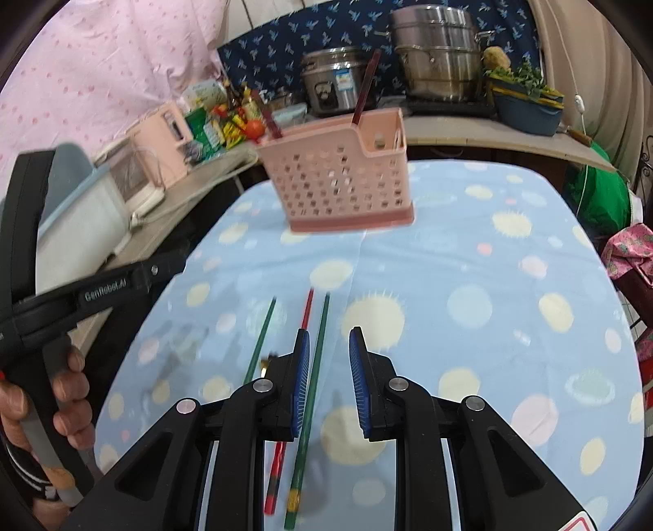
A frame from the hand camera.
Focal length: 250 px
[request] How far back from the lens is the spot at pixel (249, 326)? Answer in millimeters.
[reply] 276 mm
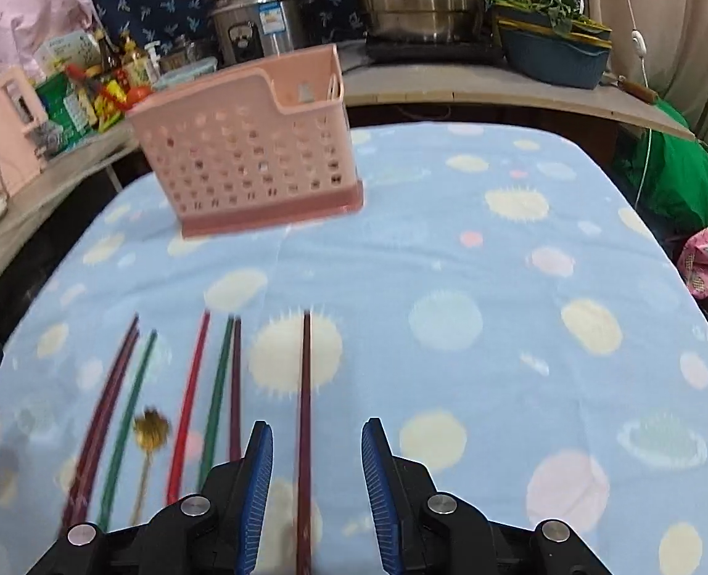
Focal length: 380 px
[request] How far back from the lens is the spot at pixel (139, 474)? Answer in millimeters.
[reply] 184 mm
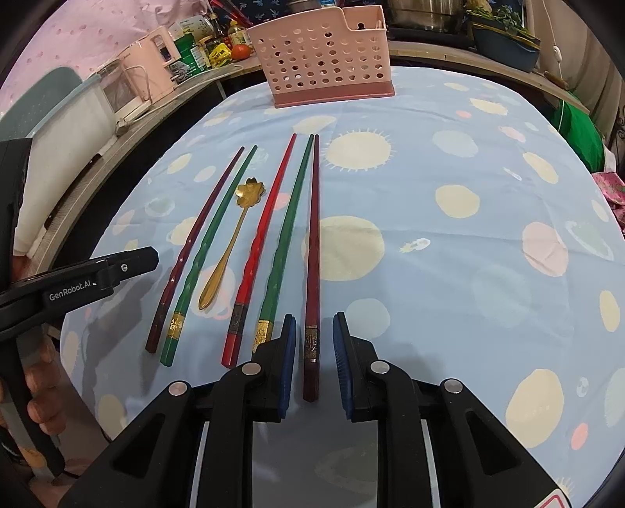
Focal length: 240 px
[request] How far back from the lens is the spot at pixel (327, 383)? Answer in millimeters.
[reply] 112 mm
